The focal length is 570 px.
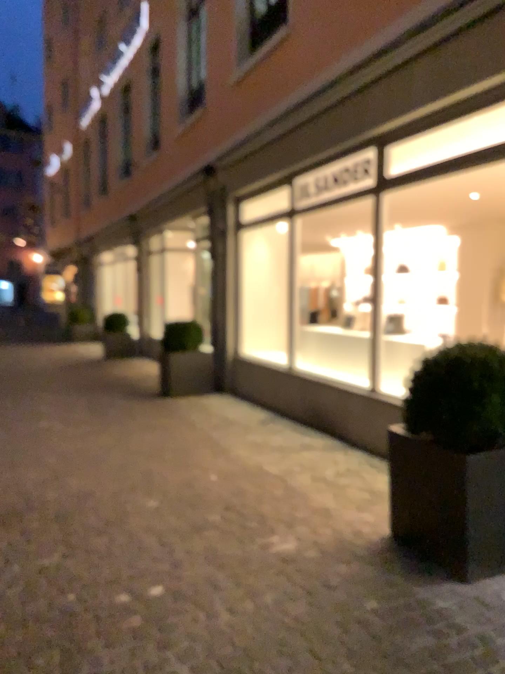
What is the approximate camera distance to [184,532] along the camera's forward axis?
10.5 ft

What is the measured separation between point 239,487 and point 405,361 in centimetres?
179

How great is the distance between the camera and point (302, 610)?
7.70 feet

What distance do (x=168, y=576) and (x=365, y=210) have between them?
3.29m

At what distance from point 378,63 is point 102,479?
362 cm

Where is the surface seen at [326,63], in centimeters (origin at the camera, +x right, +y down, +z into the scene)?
(63, -226, 487)

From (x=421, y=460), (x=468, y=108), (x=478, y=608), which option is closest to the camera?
(x=478, y=608)

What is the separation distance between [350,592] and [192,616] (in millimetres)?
682

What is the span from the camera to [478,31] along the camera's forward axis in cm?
341

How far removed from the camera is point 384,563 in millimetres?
2729

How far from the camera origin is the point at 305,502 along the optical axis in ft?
11.7

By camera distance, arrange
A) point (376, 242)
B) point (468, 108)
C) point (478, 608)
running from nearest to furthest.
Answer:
point (478, 608), point (468, 108), point (376, 242)

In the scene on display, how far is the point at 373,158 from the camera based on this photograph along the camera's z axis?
15.1ft

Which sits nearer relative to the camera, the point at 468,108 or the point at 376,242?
the point at 468,108

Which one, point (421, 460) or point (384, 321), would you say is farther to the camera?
point (384, 321)

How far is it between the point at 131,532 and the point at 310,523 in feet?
3.32

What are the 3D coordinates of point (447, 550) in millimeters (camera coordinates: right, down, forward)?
(919, 1035, 2689)

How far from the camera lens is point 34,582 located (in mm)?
2713

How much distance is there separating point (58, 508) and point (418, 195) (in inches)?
134

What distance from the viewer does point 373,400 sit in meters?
4.61

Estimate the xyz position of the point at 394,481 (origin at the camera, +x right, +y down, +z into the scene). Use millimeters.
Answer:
(707, 751, 2828)

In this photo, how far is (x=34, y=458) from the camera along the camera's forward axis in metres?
4.77
